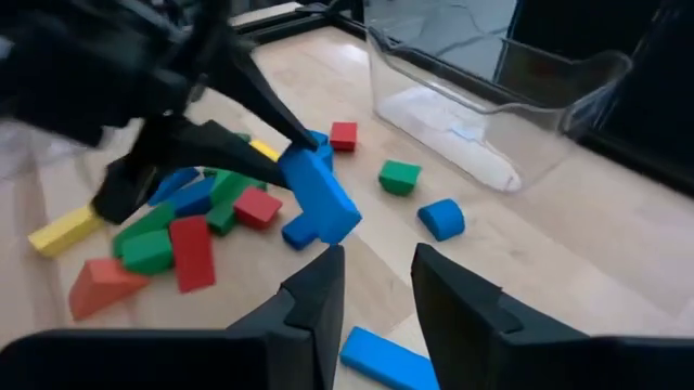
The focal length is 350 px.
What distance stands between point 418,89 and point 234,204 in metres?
0.23

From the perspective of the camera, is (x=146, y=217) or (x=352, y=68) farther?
(x=352, y=68)

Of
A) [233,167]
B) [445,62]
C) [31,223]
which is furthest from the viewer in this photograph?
[445,62]

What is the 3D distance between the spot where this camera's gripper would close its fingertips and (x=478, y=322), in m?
0.05

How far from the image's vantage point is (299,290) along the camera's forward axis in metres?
0.07

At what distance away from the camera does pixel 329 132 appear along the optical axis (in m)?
0.46

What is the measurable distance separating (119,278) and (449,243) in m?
0.28

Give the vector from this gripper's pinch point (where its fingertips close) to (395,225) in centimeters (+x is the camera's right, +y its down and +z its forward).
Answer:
(3.3, 1.0, 23.4)

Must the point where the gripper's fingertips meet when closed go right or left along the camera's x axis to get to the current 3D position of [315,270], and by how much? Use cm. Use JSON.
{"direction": "left", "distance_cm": 1.9}

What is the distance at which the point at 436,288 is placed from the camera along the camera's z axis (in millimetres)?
84

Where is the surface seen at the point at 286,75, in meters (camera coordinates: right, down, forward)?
(-0.105, -0.199, 0.576)

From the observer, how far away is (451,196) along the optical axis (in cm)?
37.0

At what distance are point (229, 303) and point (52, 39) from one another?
0.22 metres

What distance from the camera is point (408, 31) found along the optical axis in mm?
490

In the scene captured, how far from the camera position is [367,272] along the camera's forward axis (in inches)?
12.05

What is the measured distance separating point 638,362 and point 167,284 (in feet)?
1.08

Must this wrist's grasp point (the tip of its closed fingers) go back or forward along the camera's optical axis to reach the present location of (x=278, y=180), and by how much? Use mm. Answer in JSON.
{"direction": "forward", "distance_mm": 114}

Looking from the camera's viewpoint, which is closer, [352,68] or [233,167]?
[233,167]

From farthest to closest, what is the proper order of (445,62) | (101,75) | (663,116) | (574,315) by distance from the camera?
(445,62) > (663,116) > (574,315) > (101,75)

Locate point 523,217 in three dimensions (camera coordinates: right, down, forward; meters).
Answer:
(0.170, 0.020, 0.347)

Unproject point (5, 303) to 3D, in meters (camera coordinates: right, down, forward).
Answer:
(-0.286, 0.089, 0.291)

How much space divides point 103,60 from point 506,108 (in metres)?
0.29

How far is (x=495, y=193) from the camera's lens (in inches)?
14.63

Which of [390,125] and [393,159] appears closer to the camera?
[393,159]

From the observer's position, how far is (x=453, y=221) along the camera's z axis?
1.067 ft

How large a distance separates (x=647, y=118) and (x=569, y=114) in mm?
187

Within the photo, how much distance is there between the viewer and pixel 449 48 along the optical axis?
0.54 metres
